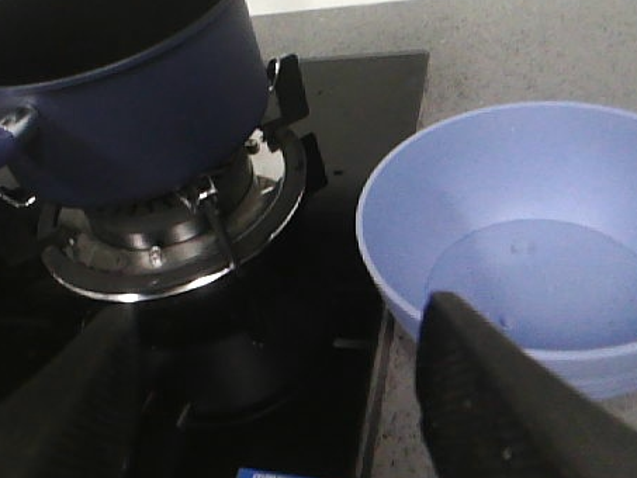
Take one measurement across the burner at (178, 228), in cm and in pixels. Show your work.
Physical span ≈ 16.2 cm
Opposite edges: (56, 278), (305, 177)
Apparent span = √((305 - 56)² + (278 - 177)²) = 269 px
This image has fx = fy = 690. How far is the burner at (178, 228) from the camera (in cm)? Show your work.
Depth = focal length × physical span / apparent span = 690 × 16.2 / 269 = 41.6 cm
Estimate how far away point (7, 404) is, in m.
0.083
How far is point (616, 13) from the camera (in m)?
0.512
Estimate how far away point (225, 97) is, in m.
0.355
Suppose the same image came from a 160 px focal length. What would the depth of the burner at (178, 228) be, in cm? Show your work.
Depth = focal length × physical span / apparent span = 160 × 16.2 / 269 = 9.6 cm
